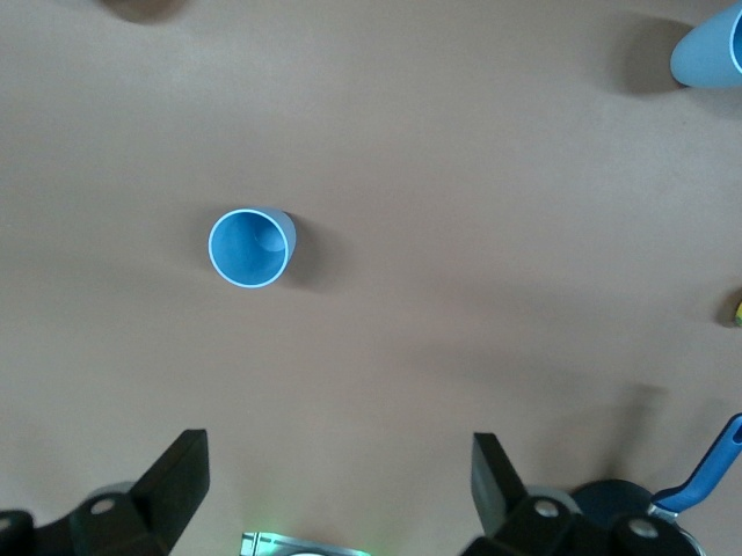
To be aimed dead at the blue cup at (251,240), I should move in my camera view up.
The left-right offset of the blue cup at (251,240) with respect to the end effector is 13 cm to the left.
